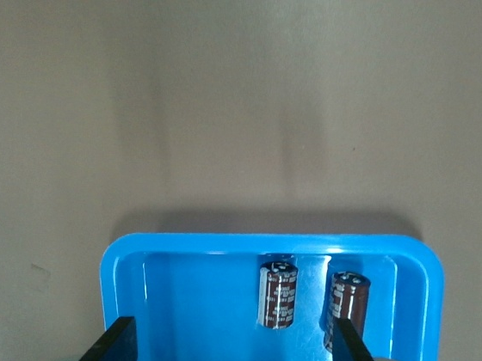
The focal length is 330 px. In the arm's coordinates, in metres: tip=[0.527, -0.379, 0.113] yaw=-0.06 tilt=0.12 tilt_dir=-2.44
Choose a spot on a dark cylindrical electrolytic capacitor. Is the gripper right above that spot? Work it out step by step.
Dark cylindrical electrolytic capacitor: pixel (279, 275)
Spot straight below the gripper: (255, 259)
Error right in the picture ≈ 0.020 m
Error up in the picture ≈ -0.003 m
Picture right, in the arm's axes = (cos(yaw), sin(yaw)) = (cos(-0.06), sin(-0.06)) = (0.998, -0.060)
Picture up, in the arm's axes = (-sin(yaw), cos(yaw)) = (0.060, 0.998)
Move = error right * picture right + error up * picture up = 0.020 * (0.998, -0.060) + (-0.003) * (0.060, 0.998) = (0.020, -0.004) m
Target = tip + move = (0.527, -0.379) + (0.020, -0.004) = (0.547, -0.383) m
Length of the move = sqrt(0.020^2 + (-0.004)^2) = 0.02040 m
Lined up (within 0.02 m)? 0.02040 >= 0.02, so no
